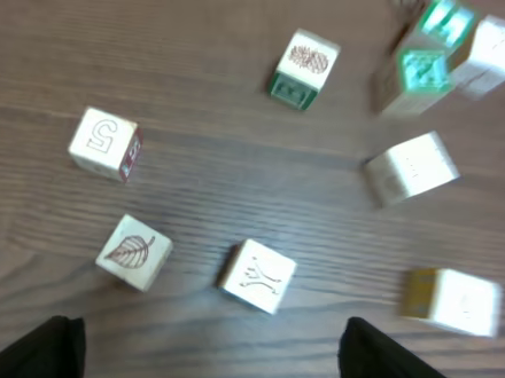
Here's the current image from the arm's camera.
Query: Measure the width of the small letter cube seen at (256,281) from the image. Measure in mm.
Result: 32 millimetres
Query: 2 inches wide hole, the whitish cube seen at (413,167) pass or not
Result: yes
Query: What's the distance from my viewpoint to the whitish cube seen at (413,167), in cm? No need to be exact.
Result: 21 centimetres
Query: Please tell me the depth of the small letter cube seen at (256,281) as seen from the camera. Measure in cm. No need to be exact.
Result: 19 centimetres
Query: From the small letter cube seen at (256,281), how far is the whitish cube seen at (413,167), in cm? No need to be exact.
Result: 11 centimetres
